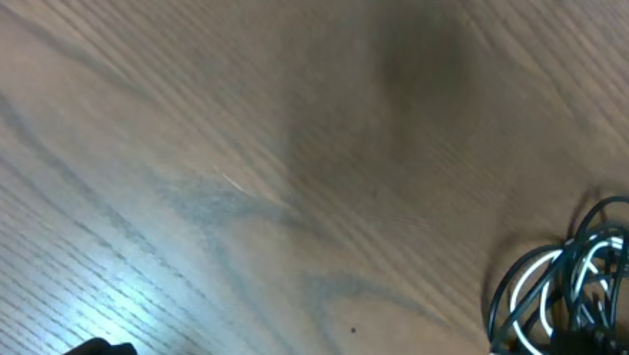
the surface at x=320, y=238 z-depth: 31 centimetres
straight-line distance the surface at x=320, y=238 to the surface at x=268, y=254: 4 centimetres
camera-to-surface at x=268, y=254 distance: 30 centimetres
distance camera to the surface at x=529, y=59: 34 centimetres
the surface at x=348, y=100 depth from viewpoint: 32 centimetres
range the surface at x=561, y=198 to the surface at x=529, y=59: 11 centimetres
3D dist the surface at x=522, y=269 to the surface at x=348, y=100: 18 centimetres
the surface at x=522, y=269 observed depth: 33 centimetres
